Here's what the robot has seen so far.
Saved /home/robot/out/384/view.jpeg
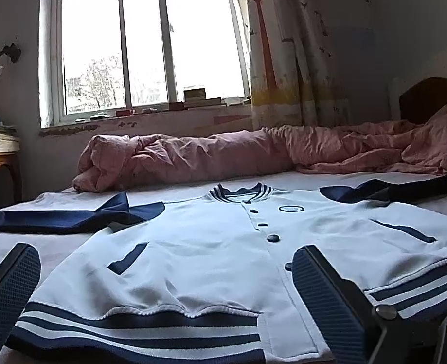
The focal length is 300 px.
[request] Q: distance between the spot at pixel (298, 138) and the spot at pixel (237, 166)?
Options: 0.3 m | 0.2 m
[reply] 0.3 m
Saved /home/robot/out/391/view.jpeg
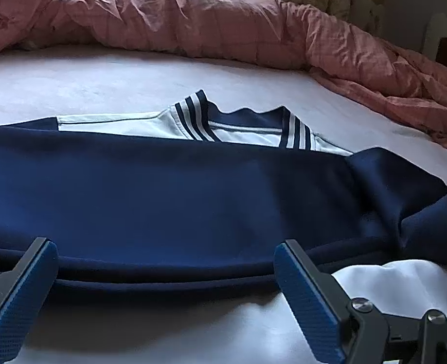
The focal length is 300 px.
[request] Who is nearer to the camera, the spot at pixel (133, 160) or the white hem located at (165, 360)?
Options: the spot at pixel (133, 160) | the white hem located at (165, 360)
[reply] the white hem located at (165, 360)
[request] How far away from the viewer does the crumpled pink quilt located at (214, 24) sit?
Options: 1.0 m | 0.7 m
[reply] 0.7 m
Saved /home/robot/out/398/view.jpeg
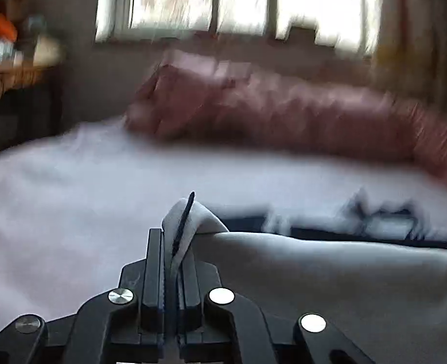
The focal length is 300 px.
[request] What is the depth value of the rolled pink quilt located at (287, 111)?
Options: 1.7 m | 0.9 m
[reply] 0.9 m
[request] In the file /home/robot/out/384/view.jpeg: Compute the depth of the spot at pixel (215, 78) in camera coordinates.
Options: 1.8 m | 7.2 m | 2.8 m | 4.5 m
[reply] 1.8 m
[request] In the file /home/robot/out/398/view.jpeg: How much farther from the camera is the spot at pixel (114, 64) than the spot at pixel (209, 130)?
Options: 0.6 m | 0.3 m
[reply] 0.3 m
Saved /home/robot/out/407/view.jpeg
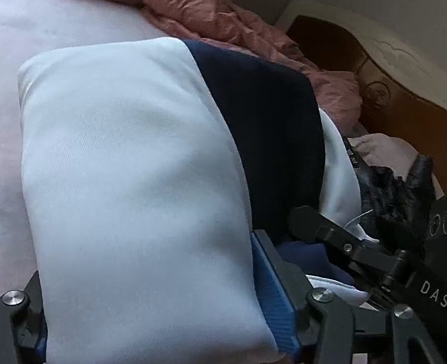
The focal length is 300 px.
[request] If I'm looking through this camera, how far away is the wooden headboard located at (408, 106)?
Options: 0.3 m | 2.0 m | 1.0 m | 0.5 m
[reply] 1.0 m
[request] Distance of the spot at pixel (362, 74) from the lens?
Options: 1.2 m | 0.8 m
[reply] 1.2 m
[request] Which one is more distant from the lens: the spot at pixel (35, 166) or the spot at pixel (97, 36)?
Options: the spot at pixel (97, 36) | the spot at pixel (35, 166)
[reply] the spot at pixel (97, 36)
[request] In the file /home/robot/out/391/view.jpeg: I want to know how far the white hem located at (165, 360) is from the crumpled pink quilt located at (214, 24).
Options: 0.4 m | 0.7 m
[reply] 0.7 m
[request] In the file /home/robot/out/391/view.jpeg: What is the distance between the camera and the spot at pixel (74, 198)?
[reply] 0.2 m.
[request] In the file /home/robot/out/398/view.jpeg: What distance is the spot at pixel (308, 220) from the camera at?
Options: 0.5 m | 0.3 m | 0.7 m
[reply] 0.5 m
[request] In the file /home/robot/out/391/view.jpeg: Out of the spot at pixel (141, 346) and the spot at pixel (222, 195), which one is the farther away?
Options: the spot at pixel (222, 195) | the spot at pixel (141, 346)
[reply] the spot at pixel (222, 195)
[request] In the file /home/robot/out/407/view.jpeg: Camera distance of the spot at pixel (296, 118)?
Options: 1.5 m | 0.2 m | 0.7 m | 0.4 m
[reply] 0.2 m
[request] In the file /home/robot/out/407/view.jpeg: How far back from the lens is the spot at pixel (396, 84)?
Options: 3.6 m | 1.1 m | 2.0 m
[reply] 1.1 m
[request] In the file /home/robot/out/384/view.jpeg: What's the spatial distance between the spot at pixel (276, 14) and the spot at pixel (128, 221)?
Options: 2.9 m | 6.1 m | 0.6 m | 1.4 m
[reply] 1.4 m
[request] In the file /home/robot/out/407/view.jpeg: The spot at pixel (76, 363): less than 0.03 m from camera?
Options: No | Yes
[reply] No
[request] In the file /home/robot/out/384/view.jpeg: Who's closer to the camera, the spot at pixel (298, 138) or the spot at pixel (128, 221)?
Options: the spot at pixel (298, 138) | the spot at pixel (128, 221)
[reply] the spot at pixel (128, 221)
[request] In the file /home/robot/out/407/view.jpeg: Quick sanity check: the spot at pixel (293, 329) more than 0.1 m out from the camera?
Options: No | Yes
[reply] No
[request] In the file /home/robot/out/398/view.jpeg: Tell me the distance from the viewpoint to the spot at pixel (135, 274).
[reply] 0.1 m.
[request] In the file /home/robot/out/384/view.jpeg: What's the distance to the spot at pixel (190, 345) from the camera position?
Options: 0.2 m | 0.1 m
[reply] 0.2 m
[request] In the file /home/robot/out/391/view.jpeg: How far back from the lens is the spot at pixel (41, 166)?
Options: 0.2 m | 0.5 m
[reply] 0.2 m
